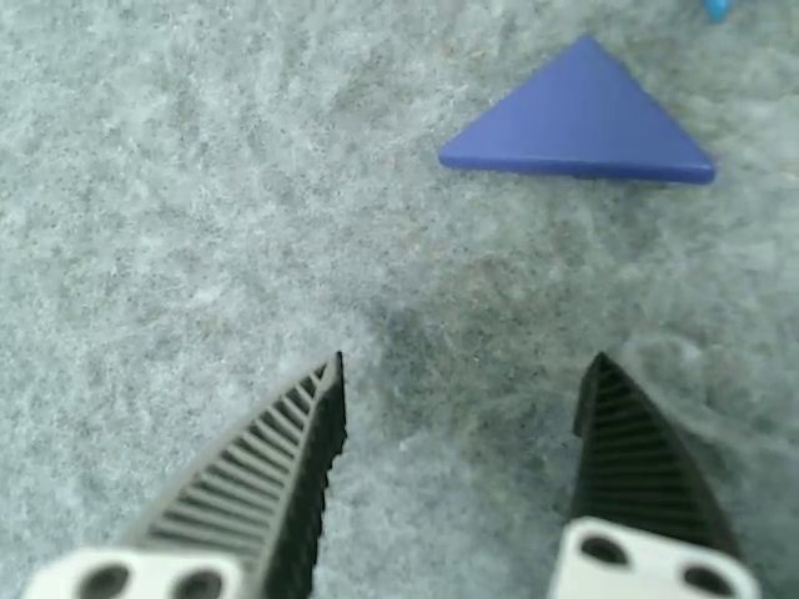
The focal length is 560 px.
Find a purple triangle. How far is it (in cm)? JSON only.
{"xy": [579, 119], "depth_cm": 13.0}
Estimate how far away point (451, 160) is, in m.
0.140
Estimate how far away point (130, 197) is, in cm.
17.6
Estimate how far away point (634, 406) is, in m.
0.105
